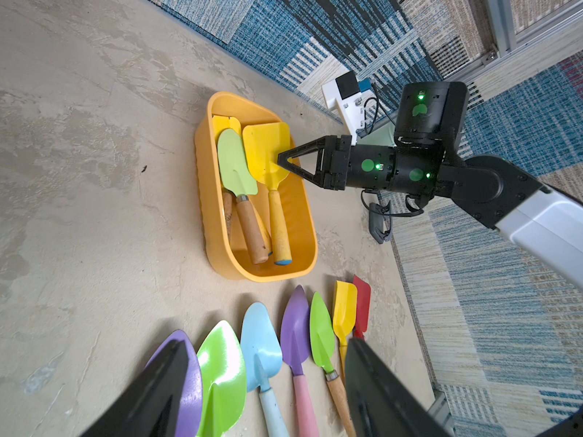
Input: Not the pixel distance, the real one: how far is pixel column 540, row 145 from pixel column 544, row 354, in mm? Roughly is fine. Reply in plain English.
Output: Around 423 mm.
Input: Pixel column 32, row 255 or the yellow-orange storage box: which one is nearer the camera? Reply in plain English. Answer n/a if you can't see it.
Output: Going with pixel column 32, row 255.
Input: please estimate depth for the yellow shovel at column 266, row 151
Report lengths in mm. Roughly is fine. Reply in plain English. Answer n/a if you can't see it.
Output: 363 mm from the camera.
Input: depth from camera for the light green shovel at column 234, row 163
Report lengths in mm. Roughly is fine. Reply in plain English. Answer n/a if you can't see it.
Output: I'd say 333 mm.
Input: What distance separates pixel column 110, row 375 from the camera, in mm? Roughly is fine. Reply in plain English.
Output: It's roughly 202 mm from the lens.
